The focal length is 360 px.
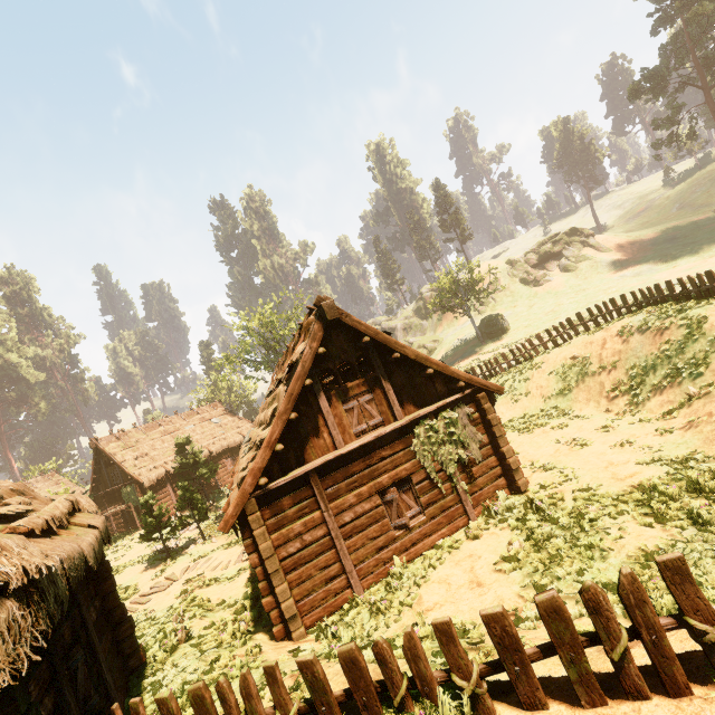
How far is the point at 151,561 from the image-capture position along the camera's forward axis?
2003cm

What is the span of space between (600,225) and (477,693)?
3468 inches

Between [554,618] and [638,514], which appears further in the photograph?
[638,514]

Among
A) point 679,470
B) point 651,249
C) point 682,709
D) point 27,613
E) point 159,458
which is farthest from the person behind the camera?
point 651,249

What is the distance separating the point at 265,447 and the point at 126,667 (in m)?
5.84

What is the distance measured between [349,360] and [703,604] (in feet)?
28.4

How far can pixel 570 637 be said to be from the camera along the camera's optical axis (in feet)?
12.5

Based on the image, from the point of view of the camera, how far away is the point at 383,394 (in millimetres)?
11188

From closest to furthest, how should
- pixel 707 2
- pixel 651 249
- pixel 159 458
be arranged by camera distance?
pixel 159 458
pixel 707 2
pixel 651 249

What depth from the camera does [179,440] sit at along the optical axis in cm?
2783

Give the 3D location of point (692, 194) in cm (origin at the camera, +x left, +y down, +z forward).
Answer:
(-5469, -2657, 5844)

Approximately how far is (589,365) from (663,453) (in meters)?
8.20

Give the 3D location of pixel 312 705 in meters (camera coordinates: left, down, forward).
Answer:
(0.60, 4.59, 4.71)

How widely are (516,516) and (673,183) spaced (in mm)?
89642

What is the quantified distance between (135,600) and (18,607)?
46.2ft

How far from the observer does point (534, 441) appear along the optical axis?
15297 mm

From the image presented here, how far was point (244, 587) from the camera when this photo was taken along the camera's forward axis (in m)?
12.9

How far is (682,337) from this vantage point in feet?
45.8

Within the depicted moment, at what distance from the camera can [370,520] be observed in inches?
395

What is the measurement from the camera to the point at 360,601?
9016 millimetres

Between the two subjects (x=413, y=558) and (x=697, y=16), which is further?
(x=697, y=16)

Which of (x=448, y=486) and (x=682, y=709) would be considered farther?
(x=448, y=486)

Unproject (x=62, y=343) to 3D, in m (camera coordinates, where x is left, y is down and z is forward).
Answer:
(65.20, -3.08, 78.88)
